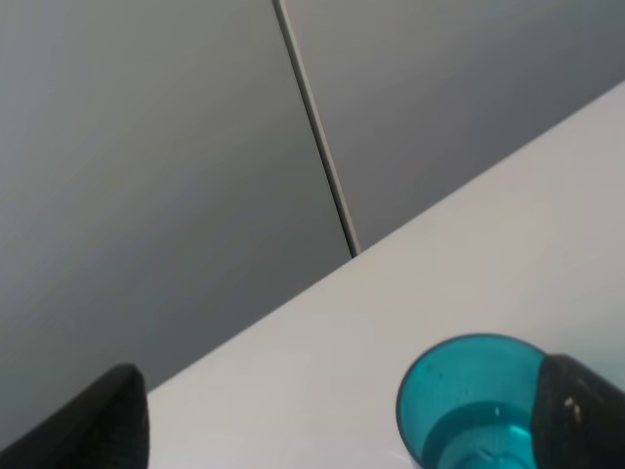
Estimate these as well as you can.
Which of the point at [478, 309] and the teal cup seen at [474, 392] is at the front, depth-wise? The teal cup seen at [474, 392]
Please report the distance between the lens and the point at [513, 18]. ~53.3 centimeters
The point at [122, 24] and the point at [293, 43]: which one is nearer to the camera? The point at [122, 24]
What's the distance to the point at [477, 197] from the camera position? ~43.9 centimeters
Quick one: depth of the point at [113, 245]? ~47.1 centimeters
